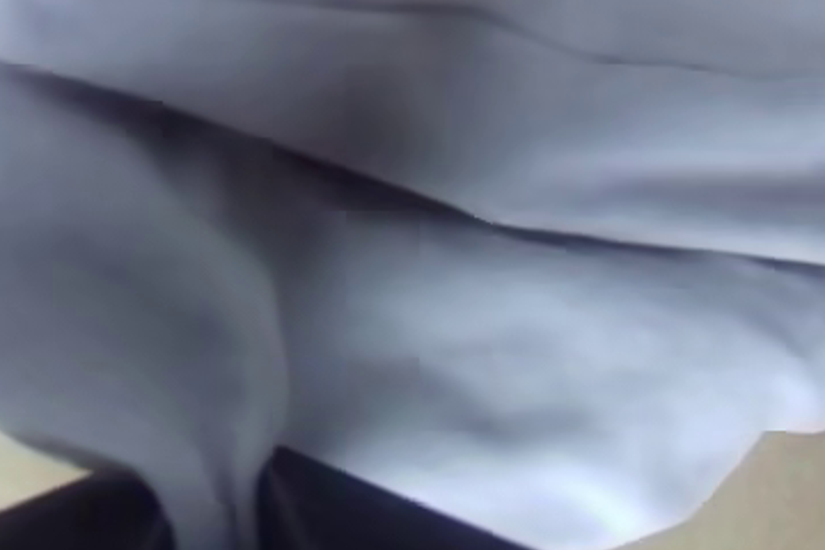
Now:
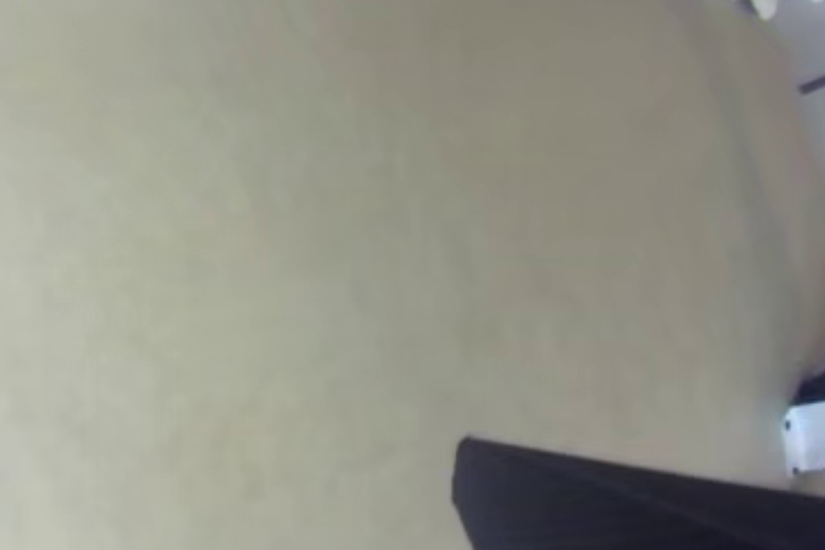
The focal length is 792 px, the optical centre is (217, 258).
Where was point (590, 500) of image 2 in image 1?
on the gripper
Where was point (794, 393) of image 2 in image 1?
out of view
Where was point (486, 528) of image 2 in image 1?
on the gripper
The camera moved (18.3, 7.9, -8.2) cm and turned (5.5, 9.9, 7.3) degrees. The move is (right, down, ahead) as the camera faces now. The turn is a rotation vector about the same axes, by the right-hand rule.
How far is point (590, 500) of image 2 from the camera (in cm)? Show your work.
Match in image 1: it moves with the camera, so can't triangulate
Estimated depth ≈ 7.5 cm
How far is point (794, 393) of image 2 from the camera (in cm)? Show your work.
Match in image 1: out of view, so can't triangulate
Estimated depth ≈ 49.8 cm
